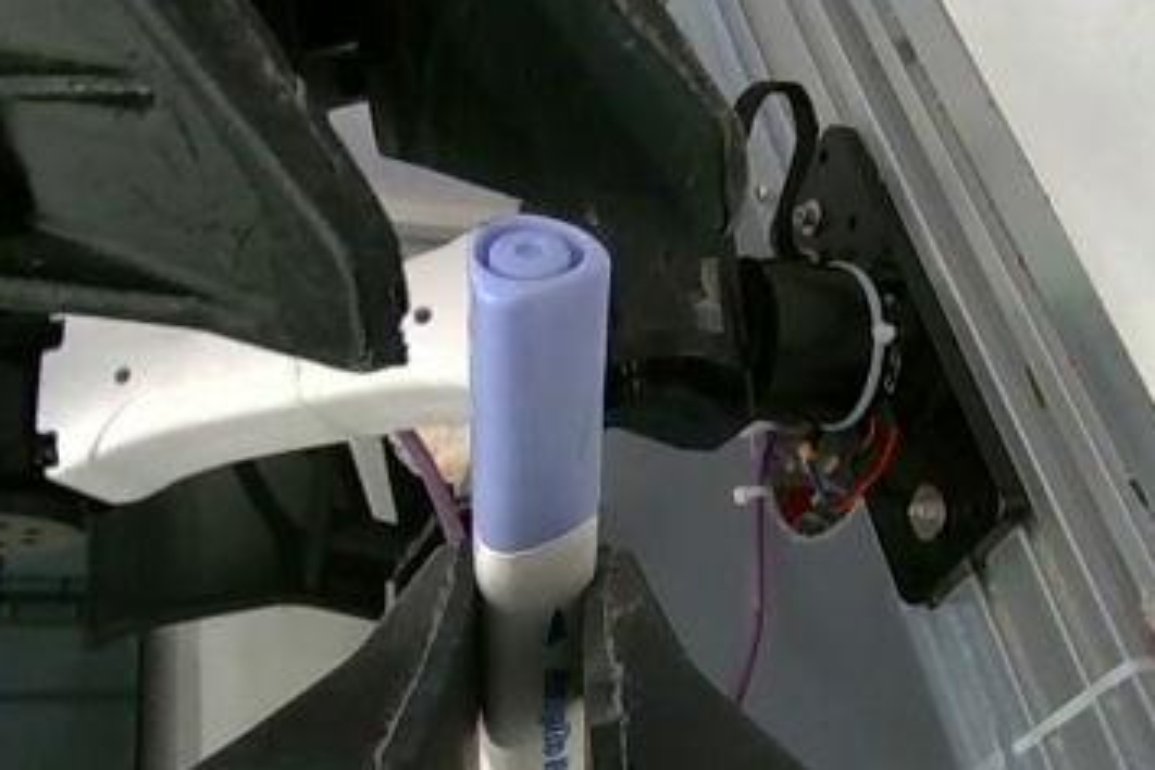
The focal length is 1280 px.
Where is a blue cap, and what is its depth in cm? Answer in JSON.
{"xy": [539, 275], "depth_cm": 10.5}
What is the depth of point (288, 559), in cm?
204.6
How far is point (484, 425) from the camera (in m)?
0.12
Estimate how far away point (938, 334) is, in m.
0.47
